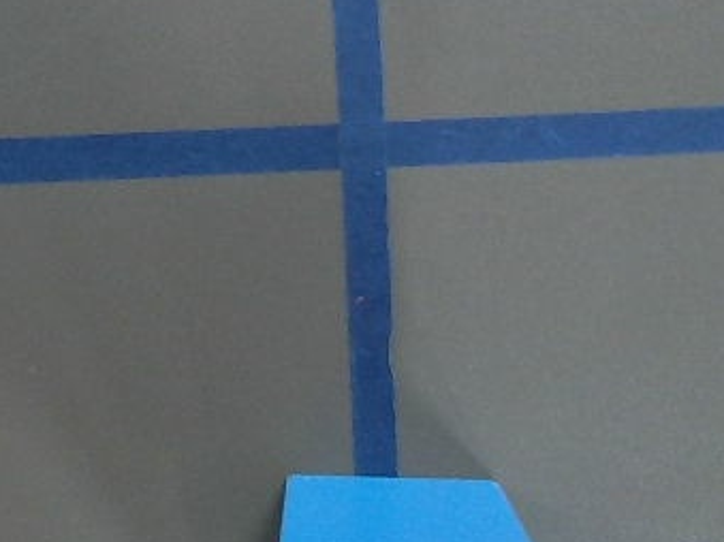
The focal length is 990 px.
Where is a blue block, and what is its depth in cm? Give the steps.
Position in the image: (351, 528)
Opposite edges: (280, 531), (524, 531)
Span in pixels = 524 - 280 = 244 px
Physical span ≈ 4.7 cm
Depth = focal length × physical span / span in pixels = 990 × 4.7 / 244 = 19.1 cm
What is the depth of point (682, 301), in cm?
22.0
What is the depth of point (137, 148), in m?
0.216
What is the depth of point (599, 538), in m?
0.226
